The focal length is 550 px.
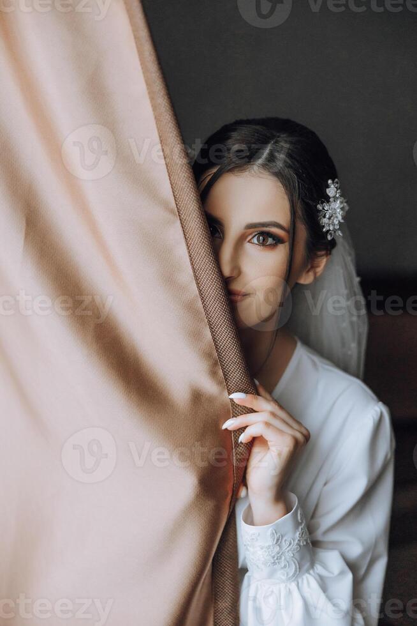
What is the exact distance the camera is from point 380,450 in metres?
0.99

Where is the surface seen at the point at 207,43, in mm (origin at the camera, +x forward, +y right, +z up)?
(1264, -2, 622)

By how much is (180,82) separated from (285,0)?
0.30 m

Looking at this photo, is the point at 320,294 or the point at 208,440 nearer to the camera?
the point at 208,440

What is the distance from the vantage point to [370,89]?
1.30 m

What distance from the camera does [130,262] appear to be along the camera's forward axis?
2.12ft

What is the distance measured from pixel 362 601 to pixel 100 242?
2.42 ft

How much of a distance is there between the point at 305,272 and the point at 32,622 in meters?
0.71

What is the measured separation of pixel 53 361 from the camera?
25.8 inches

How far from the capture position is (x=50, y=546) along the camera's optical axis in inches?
26.7

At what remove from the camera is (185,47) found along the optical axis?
1.26 m

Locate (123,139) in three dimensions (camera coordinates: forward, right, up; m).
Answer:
(0.64, -0.10, 0.20)

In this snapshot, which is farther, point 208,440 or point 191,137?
point 191,137

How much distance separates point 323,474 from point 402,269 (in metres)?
0.64

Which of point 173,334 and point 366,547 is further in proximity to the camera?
point 366,547

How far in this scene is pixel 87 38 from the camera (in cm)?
63

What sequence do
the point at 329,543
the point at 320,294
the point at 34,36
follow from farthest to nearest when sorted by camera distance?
the point at 320,294 → the point at 329,543 → the point at 34,36

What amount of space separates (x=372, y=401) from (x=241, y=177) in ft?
1.59

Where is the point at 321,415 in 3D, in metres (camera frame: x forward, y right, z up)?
(1.03, 0.21, -0.19)

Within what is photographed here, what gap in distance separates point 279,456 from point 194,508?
150 millimetres

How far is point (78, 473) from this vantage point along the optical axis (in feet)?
2.21

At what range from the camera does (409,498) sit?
1203 millimetres

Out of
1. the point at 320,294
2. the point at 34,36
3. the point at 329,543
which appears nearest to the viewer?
the point at 34,36
